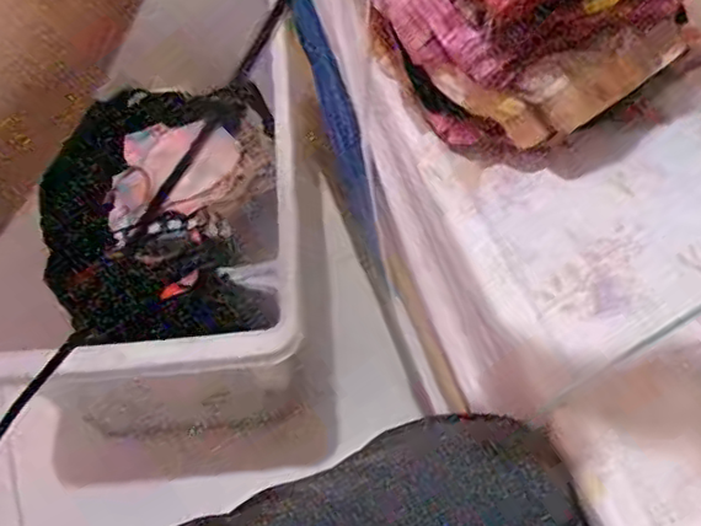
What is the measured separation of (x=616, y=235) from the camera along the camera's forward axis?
2.067 ft

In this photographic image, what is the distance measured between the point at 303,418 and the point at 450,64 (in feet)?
1.807

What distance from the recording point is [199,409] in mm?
934

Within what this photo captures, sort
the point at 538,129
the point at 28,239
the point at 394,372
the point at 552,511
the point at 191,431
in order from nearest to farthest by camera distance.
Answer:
the point at 552,511, the point at 538,129, the point at 28,239, the point at 191,431, the point at 394,372

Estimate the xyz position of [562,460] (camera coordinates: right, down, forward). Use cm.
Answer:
(16.1, 15.0, 53.1)

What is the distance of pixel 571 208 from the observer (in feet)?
2.116

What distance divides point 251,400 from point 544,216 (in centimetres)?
49.0

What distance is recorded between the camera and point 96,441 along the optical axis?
2.992 feet

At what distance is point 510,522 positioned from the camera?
20.57 inches

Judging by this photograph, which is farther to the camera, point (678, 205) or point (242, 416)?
point (242, 416)

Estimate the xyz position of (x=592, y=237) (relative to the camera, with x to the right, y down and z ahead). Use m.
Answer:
(0.216, -0.023, 0.628)

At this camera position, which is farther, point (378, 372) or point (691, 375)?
point (378, 372)

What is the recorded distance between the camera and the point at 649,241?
626mm

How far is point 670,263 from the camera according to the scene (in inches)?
24.14

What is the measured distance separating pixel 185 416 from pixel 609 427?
579 millimetres

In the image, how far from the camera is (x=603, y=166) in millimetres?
669

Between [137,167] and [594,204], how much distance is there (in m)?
0.555

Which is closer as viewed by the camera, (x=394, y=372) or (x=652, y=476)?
(x=652, y=476)

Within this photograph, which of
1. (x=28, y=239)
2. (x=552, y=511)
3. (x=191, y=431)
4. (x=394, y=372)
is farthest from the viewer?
(x=394, y=372)

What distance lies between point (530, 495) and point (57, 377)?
43.2 centimetres

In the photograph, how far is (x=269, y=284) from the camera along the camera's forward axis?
2.816 ft

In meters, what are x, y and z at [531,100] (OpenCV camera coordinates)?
(0.152, -0.137, 0.588)

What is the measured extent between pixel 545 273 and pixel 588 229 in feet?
0.211
